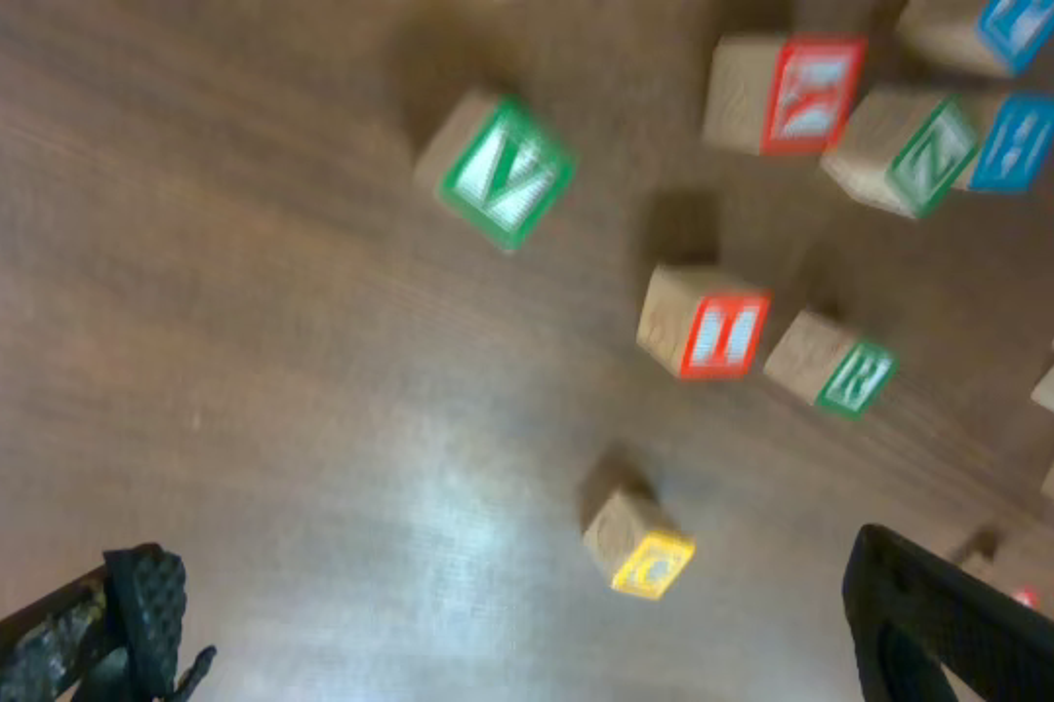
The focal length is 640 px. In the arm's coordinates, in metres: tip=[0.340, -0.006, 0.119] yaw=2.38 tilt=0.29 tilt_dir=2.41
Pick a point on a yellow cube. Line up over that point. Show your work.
Yellow cube: at (639, 545)
Going straight down, the gripper lands at: (377, 287)
Offset right in the picture ≈ 0.096 m
Offset up in the picture ≈ -0.112 m
Picture right, in the arm's axes = (cos(yaw), sin(yaw)) = (cos(2.38), sin(2.38)) = (-0.724, 0.690)
Picture up, in the arm's axes = (-sin(yaw), cos(yaw)) = (-0.690, -0.724)
Move = offset right × picture right + offset up × picture up = 0.096 × (-0.724, 0.690) + (-0.112) × (-0.690, -0.724) = (0.008, 0.147) m
New position = tip + move = (0.340, -0.006) + (0.008, 0.147) = (0.348, 0.141) m
Length of the move = √(0.008² + 0.147²) = 0.147 m
Lined up to begin with (within 0.02 m)? 0.147 ≥ 0.02, so no
